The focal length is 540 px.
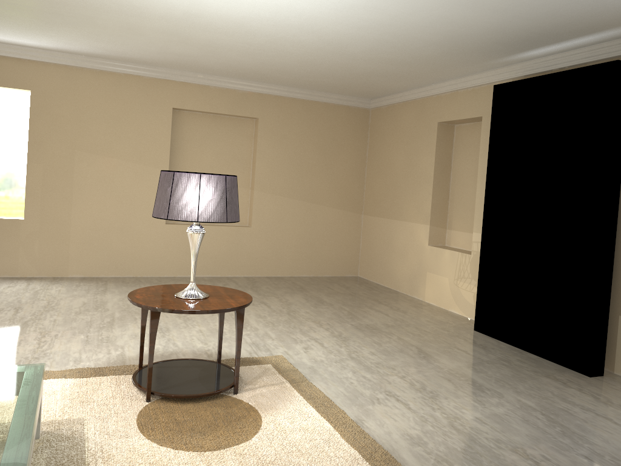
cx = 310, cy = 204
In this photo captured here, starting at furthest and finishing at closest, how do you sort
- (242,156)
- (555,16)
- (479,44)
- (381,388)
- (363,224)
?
(363,224) → (242,156) → (479,44) → (555,16) → (381,388)

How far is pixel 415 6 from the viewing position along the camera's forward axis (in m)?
3.48

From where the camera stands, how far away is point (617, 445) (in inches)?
103

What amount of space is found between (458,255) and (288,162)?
2445 millimetres

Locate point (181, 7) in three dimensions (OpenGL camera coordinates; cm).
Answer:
(-92, 140, -384)

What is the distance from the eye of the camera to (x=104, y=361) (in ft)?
10.8

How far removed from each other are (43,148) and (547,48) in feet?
16.1

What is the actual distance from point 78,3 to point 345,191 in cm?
403

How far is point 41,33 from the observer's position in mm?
4864

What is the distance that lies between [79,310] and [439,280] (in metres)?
3.47

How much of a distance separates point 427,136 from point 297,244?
2.12m

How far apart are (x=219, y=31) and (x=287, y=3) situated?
38.8 inches

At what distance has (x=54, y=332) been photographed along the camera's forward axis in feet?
12.5

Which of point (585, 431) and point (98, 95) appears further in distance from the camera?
point (98, 95)

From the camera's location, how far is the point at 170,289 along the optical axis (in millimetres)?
3117

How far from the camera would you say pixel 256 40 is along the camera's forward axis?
4595 millimetres

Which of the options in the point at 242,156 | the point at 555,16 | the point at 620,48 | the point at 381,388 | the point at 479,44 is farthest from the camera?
the point at 242,156

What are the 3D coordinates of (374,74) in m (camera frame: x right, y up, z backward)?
(0.66, 1.35, -5.57)

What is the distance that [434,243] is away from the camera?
586 centimetres

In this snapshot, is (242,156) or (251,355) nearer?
(251,355)

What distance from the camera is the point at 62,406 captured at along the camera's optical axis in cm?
259

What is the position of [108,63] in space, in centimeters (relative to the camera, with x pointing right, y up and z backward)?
(-219, 152, -581)

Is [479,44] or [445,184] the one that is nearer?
[479,44]
